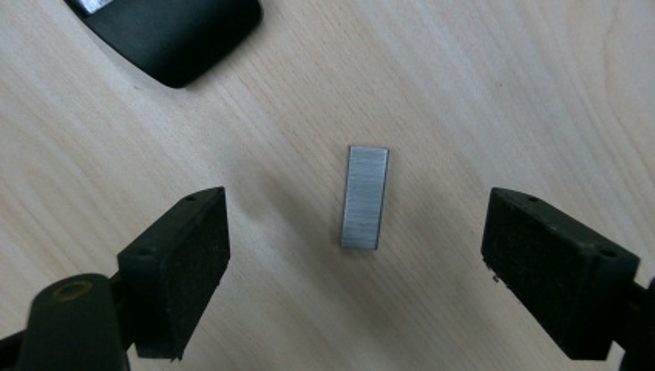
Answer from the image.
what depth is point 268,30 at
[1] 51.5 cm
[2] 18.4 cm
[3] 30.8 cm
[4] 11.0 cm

[4] 11.0 cm

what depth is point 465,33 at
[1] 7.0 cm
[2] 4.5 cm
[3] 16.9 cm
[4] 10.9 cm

[4] 10.9 cm

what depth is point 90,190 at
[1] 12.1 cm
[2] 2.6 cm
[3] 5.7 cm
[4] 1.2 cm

[1] 12.1 cm

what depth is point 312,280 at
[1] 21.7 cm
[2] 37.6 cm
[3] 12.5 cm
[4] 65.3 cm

[3] 12.5 cm

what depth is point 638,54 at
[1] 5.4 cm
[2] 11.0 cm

[2] 11.0 cm

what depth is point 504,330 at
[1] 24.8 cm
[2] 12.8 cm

[2] 12.8 cm

